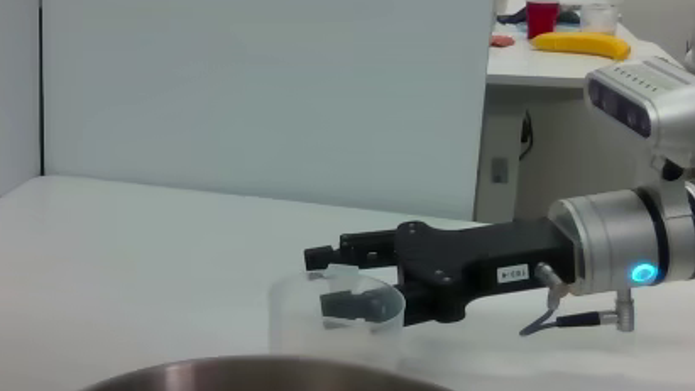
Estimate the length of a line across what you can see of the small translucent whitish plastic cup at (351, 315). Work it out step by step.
True size ≈ 6.9 cm
Edge pixels: (269, 304), (403, 322)
Size in pixels = √((403 − 269)² + (322 − 304)²) = 135 px
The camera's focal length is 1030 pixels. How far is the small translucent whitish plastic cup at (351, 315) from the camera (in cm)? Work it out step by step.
Distance from the camera = focal length × true size ÷ size in pixels = 1030 × 6.9 ÷ 135 = 52.6 cm
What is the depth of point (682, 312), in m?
0.71
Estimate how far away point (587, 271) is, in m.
0.57
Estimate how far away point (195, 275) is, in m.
0.75
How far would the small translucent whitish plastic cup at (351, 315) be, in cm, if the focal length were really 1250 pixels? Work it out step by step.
Distance from the camera = focal length × true size ÷ size in pixels = 1250 × 6.9 ÷ 135 = 63.9 cm
